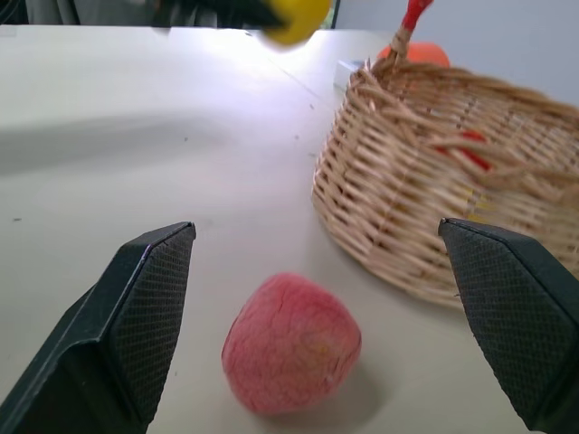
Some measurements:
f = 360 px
farther target (the point at (285, 277), the point at (419, 239)): The point at (419, 239).
Euclidean the point at (364, 172)–the point at (419, 239): 50 millimeters.
direct distance the point at (285, 277)–the point at (396, 43): 221 millimeters.
the point at (118, 405) distance from viewpoint: 63 millimeters.
